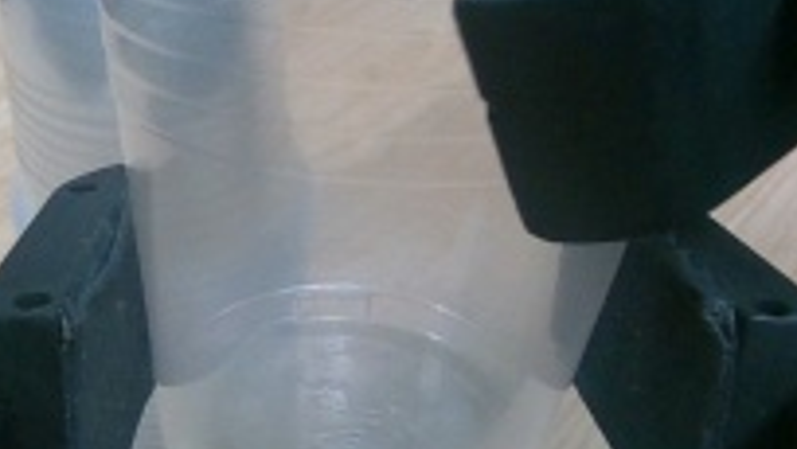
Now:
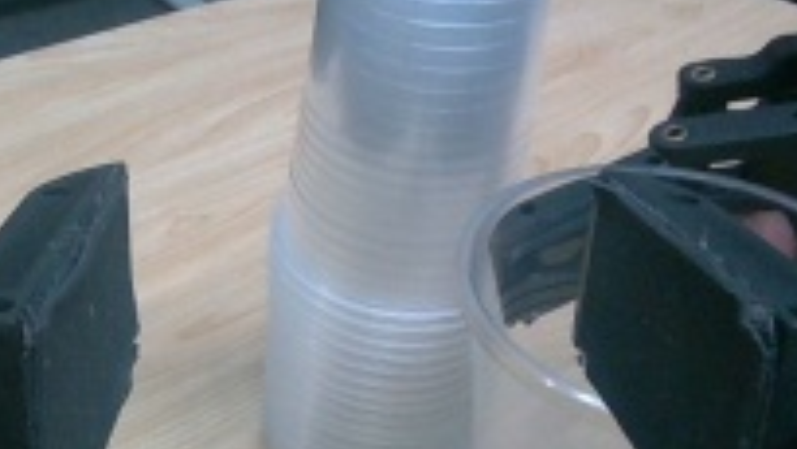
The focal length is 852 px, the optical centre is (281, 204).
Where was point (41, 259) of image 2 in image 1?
on the gripper
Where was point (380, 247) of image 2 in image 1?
hidden
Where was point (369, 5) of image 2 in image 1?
out of view
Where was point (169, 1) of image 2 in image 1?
out of view
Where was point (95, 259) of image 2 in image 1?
on the gripper
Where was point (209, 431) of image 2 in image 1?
hidden
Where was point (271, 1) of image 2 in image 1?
out of view
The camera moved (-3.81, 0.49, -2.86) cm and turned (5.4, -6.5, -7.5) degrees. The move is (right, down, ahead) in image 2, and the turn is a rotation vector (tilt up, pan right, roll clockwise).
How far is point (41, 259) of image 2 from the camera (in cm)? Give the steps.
Same point in image 1: it moves with the camera, so can't triangulate
Depth by eye ≈ 7.9 cm
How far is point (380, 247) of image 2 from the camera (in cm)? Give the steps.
Same point in image 1: hidden, so can't triangulate
Depth by eye ≈ 20.5 cm
